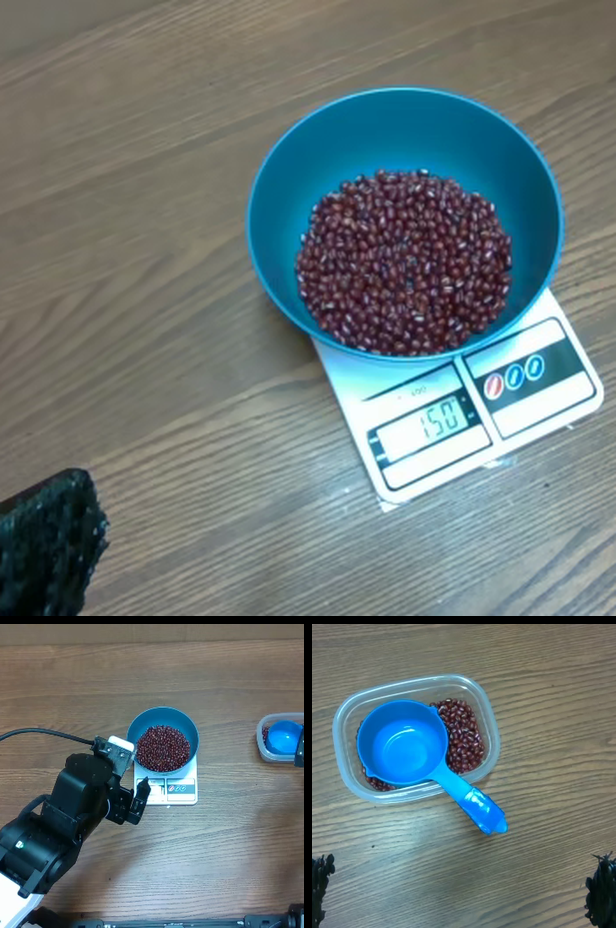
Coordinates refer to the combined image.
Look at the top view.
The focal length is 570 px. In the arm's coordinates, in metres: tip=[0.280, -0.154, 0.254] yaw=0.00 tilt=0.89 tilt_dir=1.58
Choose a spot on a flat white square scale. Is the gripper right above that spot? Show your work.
Flat white square scale: pixel (521, 379)
Going straight down, the gripper lands at: (379, 548)
Offset right in the image: about 0.086 m
Offset up in the image: about 0.095 m
Image right, in the arm's axes = (cos(yaw), sin(yaw)) = (cos(0.00), sin(0.00)) = (1.000, 0.000)
Image up, in the arm's axes = (-sin(yaw), cos(yaw)) = (0.000, 1.000)
Move = offset right * image right + offset up * image up = 0.086 * (1.000, 0.000) + 0.095 * (0.000, 1.000) = (0.086, 0.095) m
Target = tip + move = (0.280, -0.154) + (0.086, 0.095) = (0.366, -0.059) m
Length of the move = sqrt(0.086^2 + 0.095^2) = 0.128 m
Lined up (within 0.02 m)? 0.128 >= 0.02, so no
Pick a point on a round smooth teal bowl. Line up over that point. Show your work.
Round smooth teal bowl: pixel (342, 132)
Going straight down, the gripper lands at: (379, 548)
Offset right in the image: about -0.025 m
Offset up in the image: about 0.229 m
Image right, in the arm's axes = (cos(yaw), sin(yaw)) = (cos(0.00), sin(0.00)) = (1.000, 0.000)
Image up, in the arm's axes = (-sin(yaw), cos(yaw)) = (0.000, 1.000)
Move = offset right * image right + offset up * image up = -0.025 * (1.000, 0.000) + 0.229 * (0.000, 1.000) = (-0.025, 0.229) m
Target = tip + move = (0.280, -0.154) + (-0.025, 0.229) = (0.255, 0.075) m
Length of the move = sqrt((-0.025)^2 + 0.229^2) = 0.230 m
Lined up to begin with (within 0.02 m)? 0.230 >= 0.02, so no
